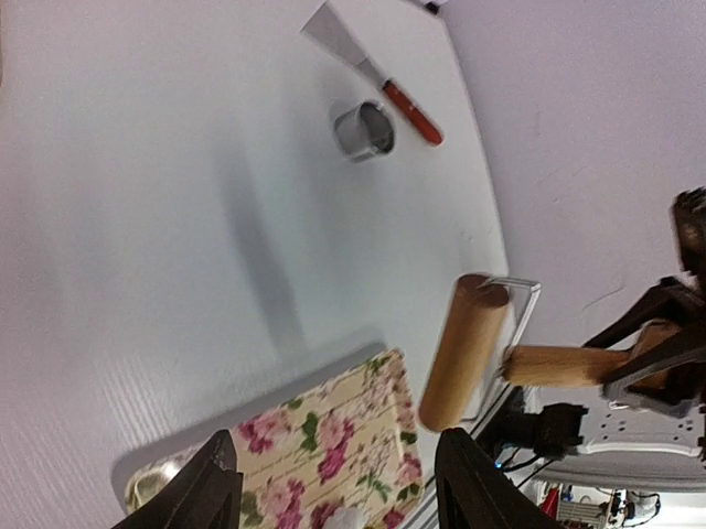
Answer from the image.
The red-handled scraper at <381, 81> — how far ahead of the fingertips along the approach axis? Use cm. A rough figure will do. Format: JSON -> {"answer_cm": 44}
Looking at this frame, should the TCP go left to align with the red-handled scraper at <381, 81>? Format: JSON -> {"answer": false}
